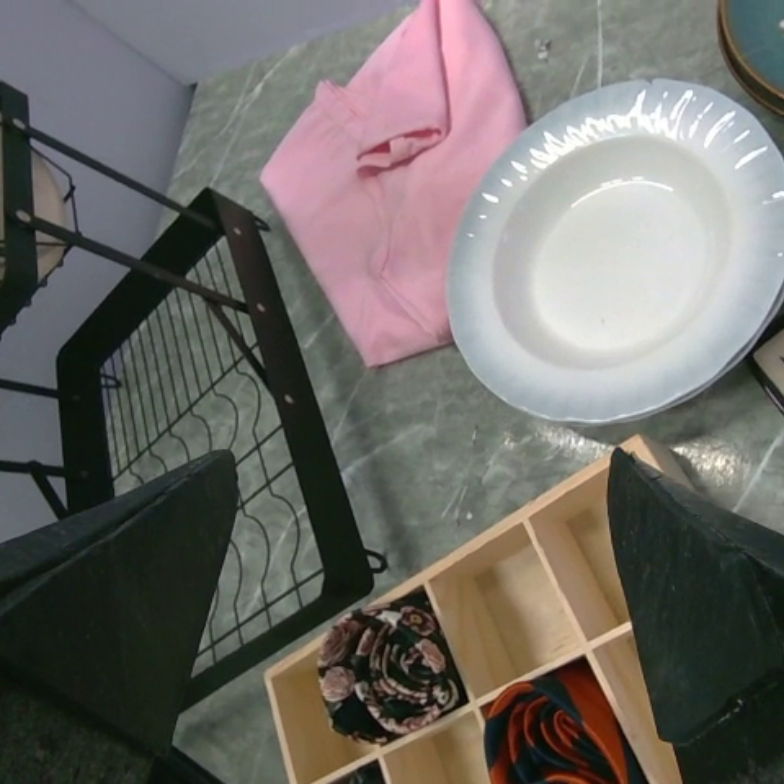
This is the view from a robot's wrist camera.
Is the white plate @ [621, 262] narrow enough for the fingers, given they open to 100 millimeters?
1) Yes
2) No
2) No
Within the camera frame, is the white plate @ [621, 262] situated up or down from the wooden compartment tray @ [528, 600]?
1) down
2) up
2) up
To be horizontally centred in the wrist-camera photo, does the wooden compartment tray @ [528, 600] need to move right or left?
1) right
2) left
2) left
